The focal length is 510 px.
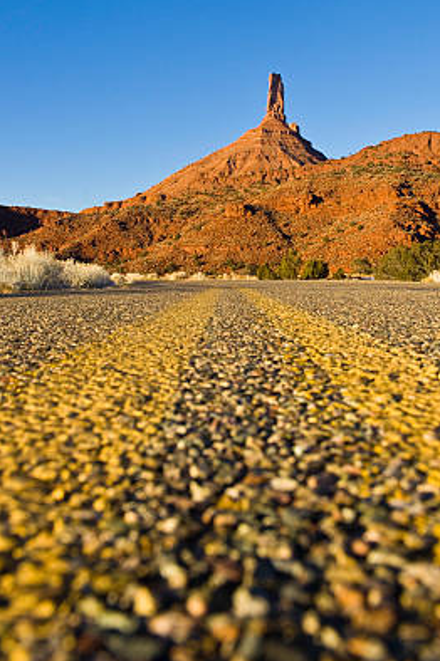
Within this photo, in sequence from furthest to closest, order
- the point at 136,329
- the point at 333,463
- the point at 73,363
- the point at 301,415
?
1. the point at 136,329
2. the point at 73,363
3. the point at 301,415
4. the point at 333,463

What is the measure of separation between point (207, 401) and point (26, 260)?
2071 centimetres

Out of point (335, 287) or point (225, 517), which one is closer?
point (225, 517)

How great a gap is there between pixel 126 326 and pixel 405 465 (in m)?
6.28

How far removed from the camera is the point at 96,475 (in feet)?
7.85

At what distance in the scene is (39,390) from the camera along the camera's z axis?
13.1 ft

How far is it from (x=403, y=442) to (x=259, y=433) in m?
0.77

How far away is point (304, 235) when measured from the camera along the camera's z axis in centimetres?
6779

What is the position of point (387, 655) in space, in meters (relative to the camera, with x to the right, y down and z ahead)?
(0.41, 0.79, 1.32)

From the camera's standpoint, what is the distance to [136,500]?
2163mm

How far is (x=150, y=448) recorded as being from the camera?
107 inches

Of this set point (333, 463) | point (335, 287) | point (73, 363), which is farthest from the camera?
point (335, 287)

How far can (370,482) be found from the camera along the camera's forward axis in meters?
2.28

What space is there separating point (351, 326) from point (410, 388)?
12.7 feet

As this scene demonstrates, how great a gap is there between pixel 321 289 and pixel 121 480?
774 inches

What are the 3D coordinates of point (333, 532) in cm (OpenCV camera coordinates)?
(41, 71, 189)

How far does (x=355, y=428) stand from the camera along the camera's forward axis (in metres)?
2.97

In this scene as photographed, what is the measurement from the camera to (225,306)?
471 inches

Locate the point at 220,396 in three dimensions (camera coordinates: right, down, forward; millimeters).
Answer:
(10, 457, 3702)

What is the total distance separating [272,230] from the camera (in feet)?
228

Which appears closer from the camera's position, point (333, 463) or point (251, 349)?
point (333, 463)

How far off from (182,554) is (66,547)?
39 centimetres
